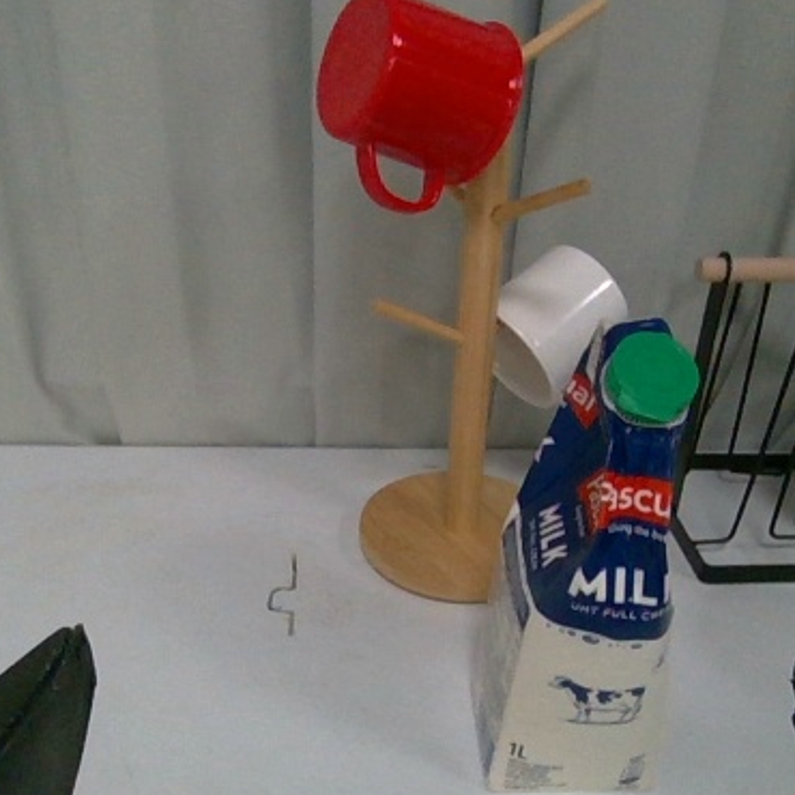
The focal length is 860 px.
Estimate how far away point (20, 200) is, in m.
0.516
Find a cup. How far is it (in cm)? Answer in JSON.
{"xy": [420, 82], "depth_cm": 35.2}
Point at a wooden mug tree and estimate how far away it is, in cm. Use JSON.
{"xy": [428, 527], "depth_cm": 52.9}
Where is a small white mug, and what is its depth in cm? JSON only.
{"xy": [553, 304], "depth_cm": 46.0}
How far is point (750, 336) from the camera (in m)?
0.549
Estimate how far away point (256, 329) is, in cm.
56.5
